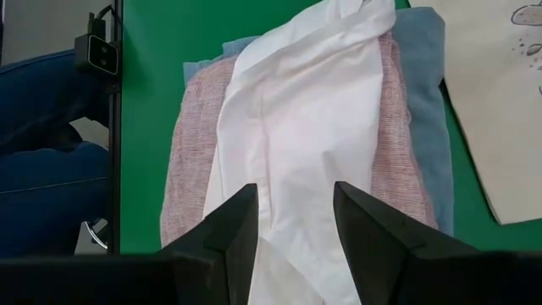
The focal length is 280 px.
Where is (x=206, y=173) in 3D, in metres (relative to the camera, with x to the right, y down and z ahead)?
(-0.055, 0.017, 0.234)

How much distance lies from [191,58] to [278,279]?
29.2cm

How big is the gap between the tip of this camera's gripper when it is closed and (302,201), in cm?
9.2

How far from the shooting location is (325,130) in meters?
0.202

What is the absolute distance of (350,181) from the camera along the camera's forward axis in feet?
0.633

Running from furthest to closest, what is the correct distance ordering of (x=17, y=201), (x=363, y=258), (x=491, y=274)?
1. (x=17, y=201)
2. (x=363, y=258)
3. (x=491, y=274)

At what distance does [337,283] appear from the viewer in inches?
7.50

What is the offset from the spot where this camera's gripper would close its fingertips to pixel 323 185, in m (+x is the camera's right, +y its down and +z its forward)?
(0.028, 0.005, 0.088)

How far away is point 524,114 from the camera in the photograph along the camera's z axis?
0.865ft

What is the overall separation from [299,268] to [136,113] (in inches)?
11.94

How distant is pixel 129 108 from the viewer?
1.239 feet

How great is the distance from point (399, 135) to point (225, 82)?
0.152 meters

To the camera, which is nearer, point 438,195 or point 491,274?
point 491,274

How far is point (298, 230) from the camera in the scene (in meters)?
0.201

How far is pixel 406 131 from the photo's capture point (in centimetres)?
20.1

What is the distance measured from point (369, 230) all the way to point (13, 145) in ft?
2.521

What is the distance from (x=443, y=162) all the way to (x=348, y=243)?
0.666 feet

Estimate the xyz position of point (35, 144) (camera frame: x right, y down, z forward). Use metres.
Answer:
(-0.523, -0.019, 0.603)

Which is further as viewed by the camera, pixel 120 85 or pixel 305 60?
pixel 120 85

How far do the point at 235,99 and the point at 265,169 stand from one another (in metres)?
0.063

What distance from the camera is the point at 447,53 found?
285mm

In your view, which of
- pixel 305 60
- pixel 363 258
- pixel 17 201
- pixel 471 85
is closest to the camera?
pixel 363 258

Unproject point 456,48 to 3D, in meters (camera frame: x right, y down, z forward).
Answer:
(0.196, -0.109, 0.284)

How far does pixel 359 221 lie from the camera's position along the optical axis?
0.082m

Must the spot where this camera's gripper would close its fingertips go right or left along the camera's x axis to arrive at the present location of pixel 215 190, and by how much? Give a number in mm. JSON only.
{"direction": "left", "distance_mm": 55}

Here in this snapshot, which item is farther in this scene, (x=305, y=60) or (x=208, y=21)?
(x=208, y=21)

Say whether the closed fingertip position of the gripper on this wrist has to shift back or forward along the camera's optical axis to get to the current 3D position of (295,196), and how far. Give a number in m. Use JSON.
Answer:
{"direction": "forward", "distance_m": 0.090}
